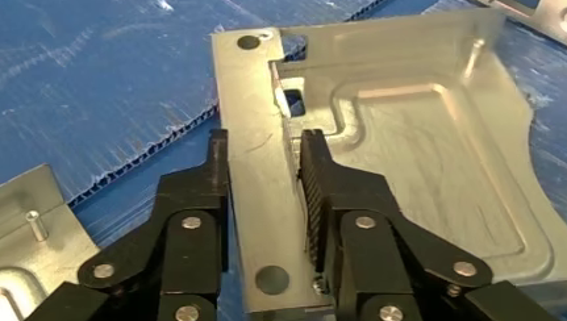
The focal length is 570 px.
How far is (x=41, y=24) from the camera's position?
0.244 m

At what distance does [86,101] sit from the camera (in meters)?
0.213

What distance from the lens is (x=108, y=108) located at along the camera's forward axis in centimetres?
21.1

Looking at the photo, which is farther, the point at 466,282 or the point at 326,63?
the point at 326,63

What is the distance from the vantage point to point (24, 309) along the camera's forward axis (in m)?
0.155

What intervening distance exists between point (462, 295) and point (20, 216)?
5.13 inches

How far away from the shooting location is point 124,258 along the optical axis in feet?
0.358

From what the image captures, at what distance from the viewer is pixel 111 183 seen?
0.190 meters

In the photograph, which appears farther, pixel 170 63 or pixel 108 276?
pixel 170 63

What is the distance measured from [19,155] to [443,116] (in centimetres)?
15.5

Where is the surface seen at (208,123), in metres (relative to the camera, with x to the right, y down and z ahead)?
(-0.028, -0.014, 0.208)

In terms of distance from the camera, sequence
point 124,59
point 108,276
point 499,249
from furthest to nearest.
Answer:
point 124,59, point 499,249, point 108,276

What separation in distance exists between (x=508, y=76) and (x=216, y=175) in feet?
0.458

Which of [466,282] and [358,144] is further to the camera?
[358,144]

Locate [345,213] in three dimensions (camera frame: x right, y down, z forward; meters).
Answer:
(0.013, 0.012, 0.128)

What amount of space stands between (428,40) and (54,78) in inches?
5.80

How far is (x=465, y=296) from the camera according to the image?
10.3cm

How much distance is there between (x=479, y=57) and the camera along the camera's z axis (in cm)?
23.2

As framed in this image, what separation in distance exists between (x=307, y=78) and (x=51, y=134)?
98mm

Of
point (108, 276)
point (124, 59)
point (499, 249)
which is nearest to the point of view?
point (108, 276)

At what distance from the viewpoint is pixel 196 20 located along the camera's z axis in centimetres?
24.8

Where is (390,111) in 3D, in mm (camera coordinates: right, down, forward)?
(40, -19, 220)
